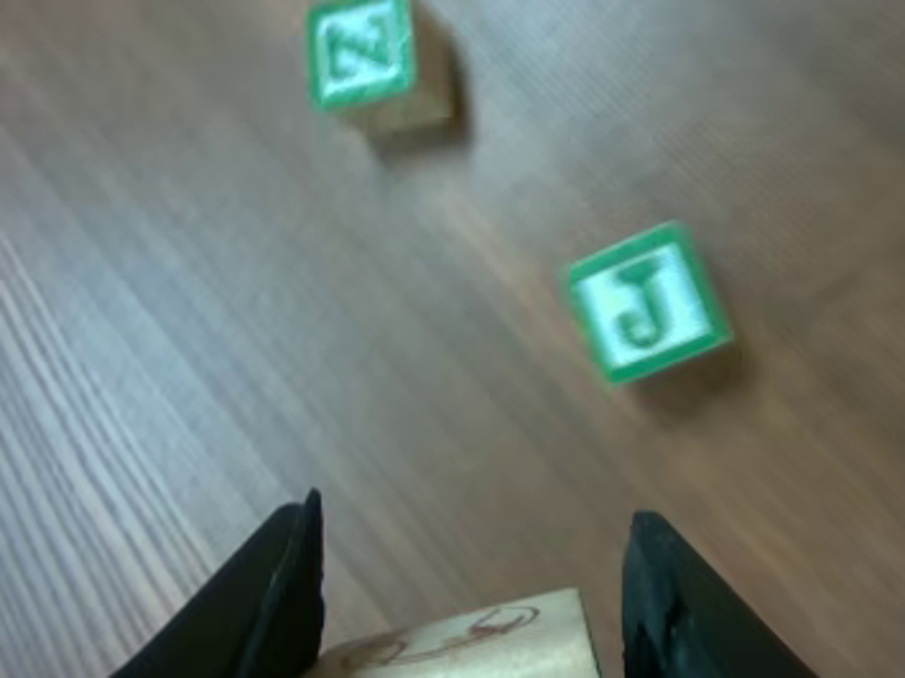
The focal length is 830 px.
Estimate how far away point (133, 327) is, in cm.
26.8
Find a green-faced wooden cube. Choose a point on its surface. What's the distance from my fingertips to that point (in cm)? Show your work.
Where the fingertips would meet: pixel (480, 550), depth ≈ 9.5 cm
Green-faced wooden cube: pixel (638, 286), depth ≈ 19.0 cm
Ahead = object depth - fingertip depth = 19.0 - 9.5 = 9.5 cm
Right of the fingertips ≈ 3.6 cm
Down from the fingertips ≈ -2.6 cm
Total distance = √(ahead² + right² + down²) = √(9.5² + 3.6² + (-2.6)²) = 10.5 cm
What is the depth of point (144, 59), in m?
0.279
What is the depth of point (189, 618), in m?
0.066
